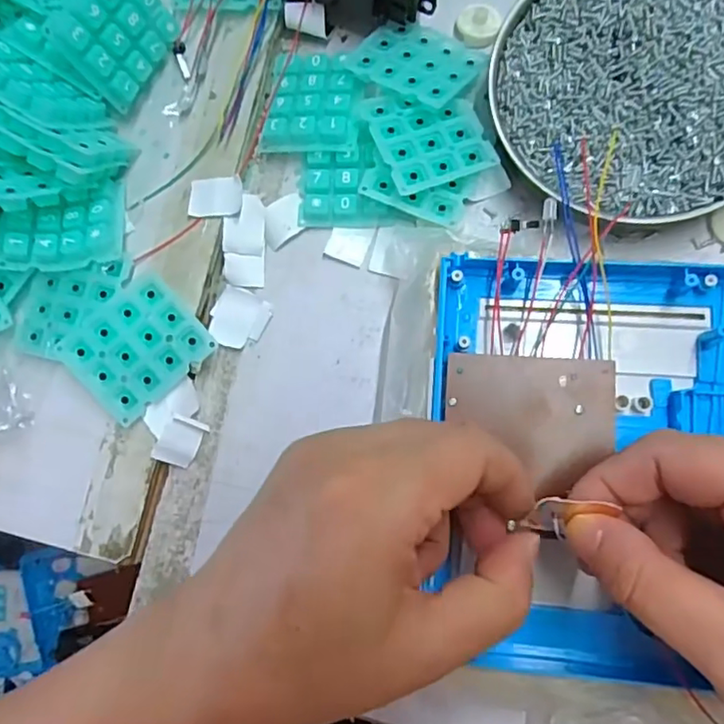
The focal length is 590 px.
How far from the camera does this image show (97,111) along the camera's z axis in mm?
297

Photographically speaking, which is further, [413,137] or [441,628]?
[413,137]

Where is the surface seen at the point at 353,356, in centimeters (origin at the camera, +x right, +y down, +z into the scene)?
(-0.4, -0.3, 29.5)

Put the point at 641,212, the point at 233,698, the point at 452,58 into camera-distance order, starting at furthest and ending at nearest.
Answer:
the point at 452,58
the point at 641,212
the point at 233,698

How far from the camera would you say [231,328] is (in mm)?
301

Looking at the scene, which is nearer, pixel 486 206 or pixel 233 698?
pixel 233 698

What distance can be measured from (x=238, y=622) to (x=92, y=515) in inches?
5.76

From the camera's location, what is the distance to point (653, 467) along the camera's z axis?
18.3 cm

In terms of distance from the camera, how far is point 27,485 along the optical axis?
29.1 centimetres

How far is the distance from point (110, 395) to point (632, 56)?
0.957 ft

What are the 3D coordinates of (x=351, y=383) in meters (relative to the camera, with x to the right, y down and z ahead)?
(-0.005, 0.011, 0.293)

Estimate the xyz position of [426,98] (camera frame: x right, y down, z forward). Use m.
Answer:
(0.030, -0.124, 0.278)

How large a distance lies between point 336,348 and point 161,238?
108 millimetres

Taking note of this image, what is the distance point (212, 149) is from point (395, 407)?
168 millimetres

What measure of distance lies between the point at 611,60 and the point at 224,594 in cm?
28.4

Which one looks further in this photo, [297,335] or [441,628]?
[297,335]

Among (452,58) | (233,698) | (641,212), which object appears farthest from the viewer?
(452,58)

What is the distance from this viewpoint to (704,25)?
270mm

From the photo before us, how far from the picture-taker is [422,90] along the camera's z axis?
282 mm

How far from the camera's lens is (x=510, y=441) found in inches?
9.60

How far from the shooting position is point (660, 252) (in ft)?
0.942

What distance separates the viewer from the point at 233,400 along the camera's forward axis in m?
0.298
